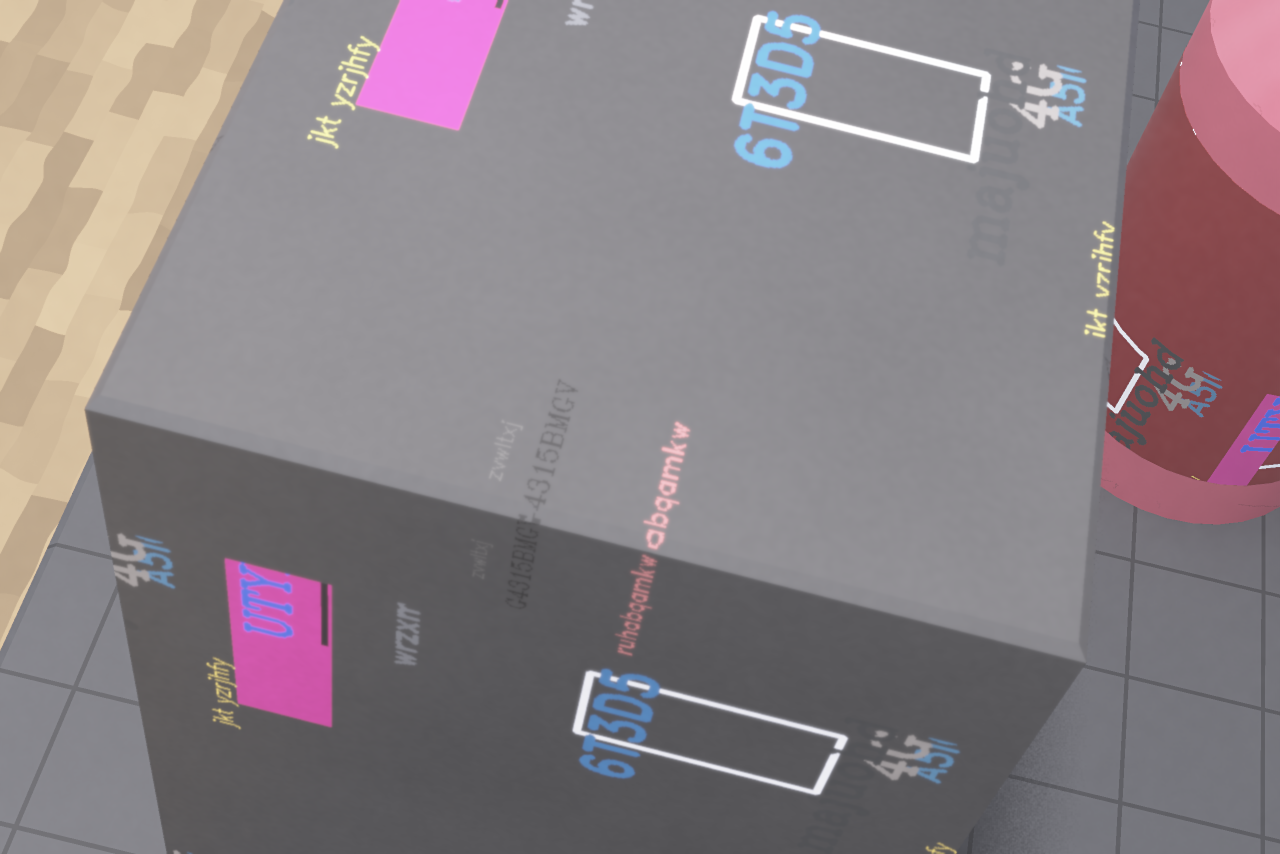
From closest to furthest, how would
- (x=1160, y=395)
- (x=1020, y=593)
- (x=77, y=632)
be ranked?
1. (x=1020, y=593)
2. (x=77, y=632)
3. (x=1160, y=395)

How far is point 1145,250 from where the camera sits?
356 mm

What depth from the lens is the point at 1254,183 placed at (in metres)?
0.325

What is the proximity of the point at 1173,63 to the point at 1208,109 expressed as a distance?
156mm

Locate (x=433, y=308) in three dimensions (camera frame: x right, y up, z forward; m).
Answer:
(-0.014, 0.008, 0.127)

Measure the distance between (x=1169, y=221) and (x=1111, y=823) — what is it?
0.112 metres

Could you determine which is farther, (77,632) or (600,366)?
(77,632)

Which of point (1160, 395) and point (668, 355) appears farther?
point (1160, 395)

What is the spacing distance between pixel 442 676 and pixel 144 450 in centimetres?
2.9

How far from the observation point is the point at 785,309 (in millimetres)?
130

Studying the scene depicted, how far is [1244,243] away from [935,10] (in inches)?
7.92

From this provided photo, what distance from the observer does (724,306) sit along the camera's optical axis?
5.12 inches

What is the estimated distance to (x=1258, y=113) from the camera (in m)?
0.317

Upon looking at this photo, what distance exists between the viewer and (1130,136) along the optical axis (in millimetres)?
459

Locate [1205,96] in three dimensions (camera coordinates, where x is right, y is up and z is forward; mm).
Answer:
(98, 58, 329)

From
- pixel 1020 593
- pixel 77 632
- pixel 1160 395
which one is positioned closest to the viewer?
pixel 1020 593

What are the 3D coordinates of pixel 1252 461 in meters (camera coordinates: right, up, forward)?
(0.122, -0.007, 0.376)

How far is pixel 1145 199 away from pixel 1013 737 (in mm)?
244

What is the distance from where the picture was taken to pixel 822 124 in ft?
0.463

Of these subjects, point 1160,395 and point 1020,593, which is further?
point 1160,395

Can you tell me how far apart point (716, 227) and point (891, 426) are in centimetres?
2.0

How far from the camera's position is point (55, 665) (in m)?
0.343

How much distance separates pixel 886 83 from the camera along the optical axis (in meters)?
0.145
